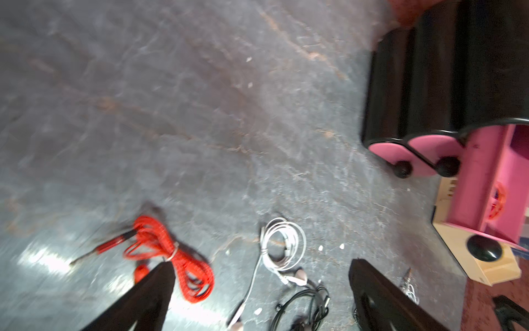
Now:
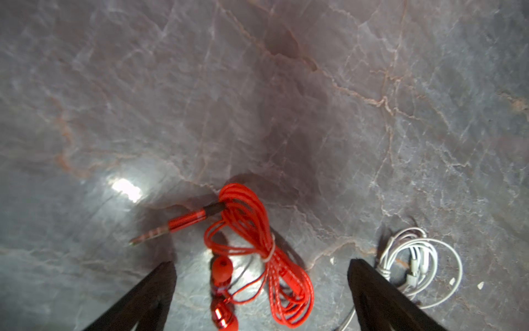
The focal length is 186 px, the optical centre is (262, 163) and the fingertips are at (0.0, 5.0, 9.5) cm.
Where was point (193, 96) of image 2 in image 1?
[108, 168]
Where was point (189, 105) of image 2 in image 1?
[106, 174]
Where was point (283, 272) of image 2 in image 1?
[185, 265]
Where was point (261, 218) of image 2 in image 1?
[164, 234]
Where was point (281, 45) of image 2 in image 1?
[164, 129]
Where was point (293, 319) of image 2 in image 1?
[199, 296]
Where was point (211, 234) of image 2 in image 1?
[129, 252]
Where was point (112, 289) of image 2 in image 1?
[54, 311]
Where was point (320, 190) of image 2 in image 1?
[208, 208]
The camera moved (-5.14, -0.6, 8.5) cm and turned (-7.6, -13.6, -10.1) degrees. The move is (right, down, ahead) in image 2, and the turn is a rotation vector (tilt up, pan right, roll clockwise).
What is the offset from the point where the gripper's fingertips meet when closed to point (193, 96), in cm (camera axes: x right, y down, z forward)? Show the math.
Match in image 1: (108, 168)
Lens distortion: small, but non-square pixels can throw off triangulation
Depth by eye ≈ 9.4 cm
Right of the camera ≈ -3.5 cm
Down from the camera ≈ -3.2 cm
From the fingertips = (right, down, depth) - fingertips = (-3.5, -3.2, 9.4) - (0.0, 5.0, 9.5) = (-3.5, -8.2, -0.1) cm
Between the fingers? no
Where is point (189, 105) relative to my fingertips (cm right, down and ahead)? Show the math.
Match in image 1: (106, 174)
Lens distortion: small, but non-square pixels can throw off triangulation
Depth by eye ≈ 9.4 cm
Right of the camera ≈ -3.7 cm
Down from the camera ≈ -2.7 cm
From the fingertips = (right, down, depth) - fingertips = (-3.7, -2.7, 9.4) - (0.0, 5.0, 9.5) = (-3.7, -7.7, -0.1) cm
Between the fingers? no
